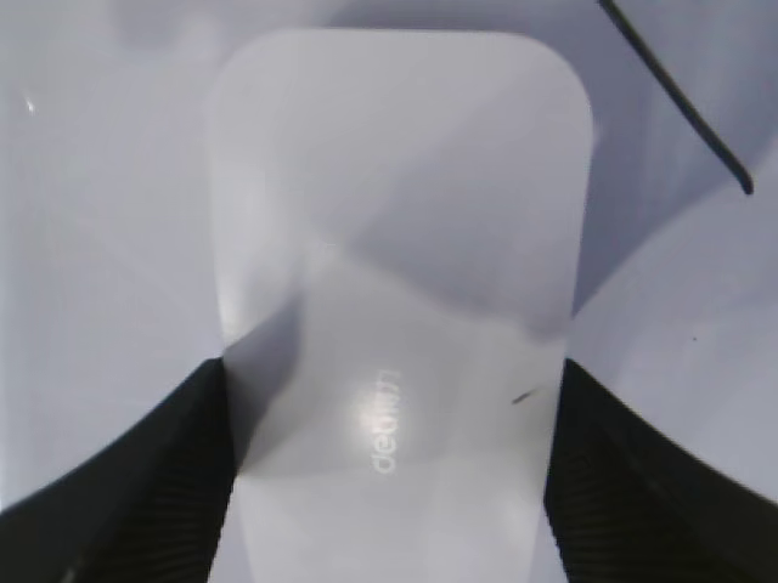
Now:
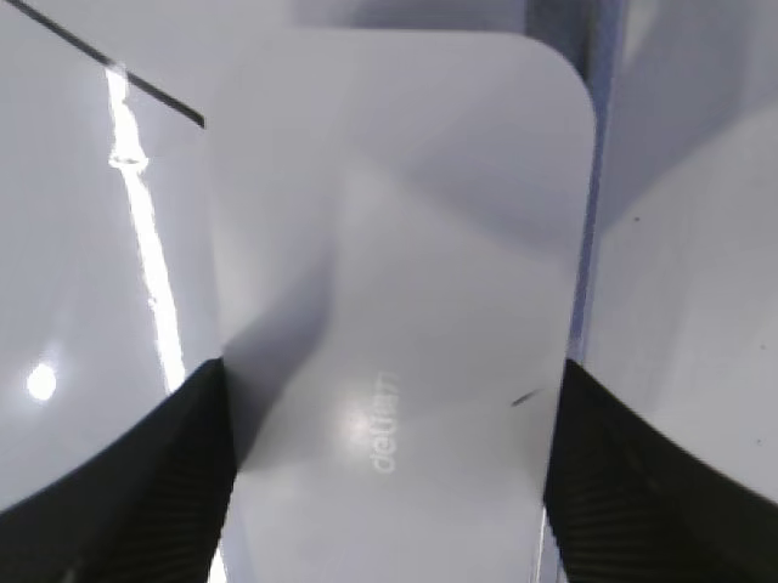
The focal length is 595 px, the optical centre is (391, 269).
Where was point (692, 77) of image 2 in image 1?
out of view
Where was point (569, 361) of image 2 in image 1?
on the gripper
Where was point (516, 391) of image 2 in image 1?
moved
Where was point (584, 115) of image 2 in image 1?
moved
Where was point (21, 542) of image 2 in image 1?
on the gripper
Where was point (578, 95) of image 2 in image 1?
moved
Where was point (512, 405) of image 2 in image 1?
moved
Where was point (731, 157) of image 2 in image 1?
out of view
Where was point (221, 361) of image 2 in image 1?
on the gripper
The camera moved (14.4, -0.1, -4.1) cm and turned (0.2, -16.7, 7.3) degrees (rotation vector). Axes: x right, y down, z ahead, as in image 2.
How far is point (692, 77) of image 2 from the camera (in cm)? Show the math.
In image 1: out of view, so can't triangulate
Estimated depth ≈ 12.0 cm
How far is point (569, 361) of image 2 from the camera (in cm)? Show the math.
In image 1: it moves with the camera, so can't triangulate
Estimated depth ≈ 11.2 cm
